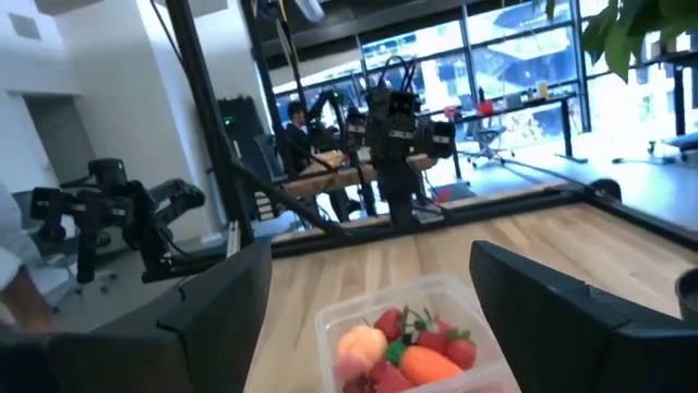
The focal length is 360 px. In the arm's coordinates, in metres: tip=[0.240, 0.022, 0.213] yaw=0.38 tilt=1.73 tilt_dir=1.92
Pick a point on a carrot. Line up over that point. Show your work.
Carrot: at (425, 366)
Where the gripper would land: below the image
Offset right in the image ≈ 0.021 m
Offset up in the image ≈ 0.185 m
Image right, in the arm's axes = (cos(yaw), sin(yaw)) = (cos(0.38), sin(0.38)) = (0.929, 0.371)
Image up, in the arm's axes = (-sin(yaw), cos(yaw)) = (-0.371, 0.929)
Move = offset right × image right + offset up × image up = 0.021 × (0.929, 0.371) + 0.185 × (-0.371, 0.929) = (-0.049, 0.180) m
Target = tip + move = (0.240, 0.022) + (-0.049, 0.180) = (0.191, 0.202) m
Distance to move = √((-0.049)² + 0.180²) = 0.187 m
Lined up before moving (within 0.02 m)? 0.187 ≥ 0.02, so no
